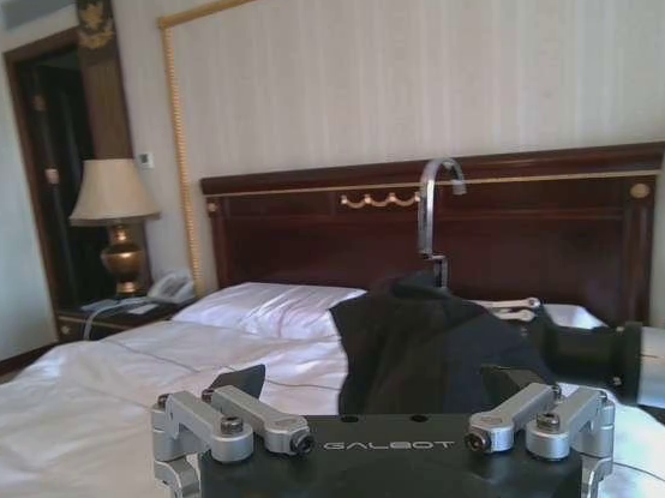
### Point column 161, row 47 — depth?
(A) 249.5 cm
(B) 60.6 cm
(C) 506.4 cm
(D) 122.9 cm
A

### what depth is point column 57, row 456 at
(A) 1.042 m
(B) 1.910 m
A

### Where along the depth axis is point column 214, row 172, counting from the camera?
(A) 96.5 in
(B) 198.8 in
A

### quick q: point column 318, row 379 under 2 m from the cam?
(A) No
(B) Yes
B

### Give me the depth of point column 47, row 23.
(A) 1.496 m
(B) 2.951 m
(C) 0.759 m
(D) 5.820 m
B

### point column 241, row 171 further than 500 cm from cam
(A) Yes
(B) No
B

